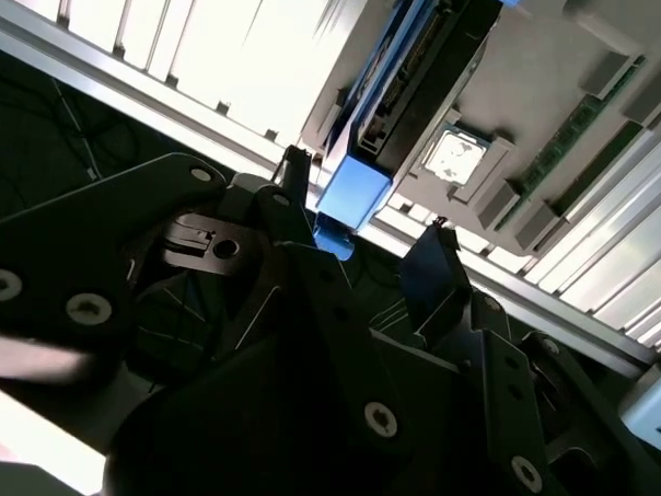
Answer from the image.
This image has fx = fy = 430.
By what amount is point [395, 182] deeper than the disk at [417, 79]? [inches]
Answer:
1 inch
By what amount is point [651, 419] deeper than point [151, 225]? [inches]
Answer:
12 inches
By what amount is point [120, 148] deeper than point [513, 302]? [inches]
Answer:
32 inches
By what amount is point [565, 188] deeper than point [435, 366]? [inches]
Answer:
9 inches
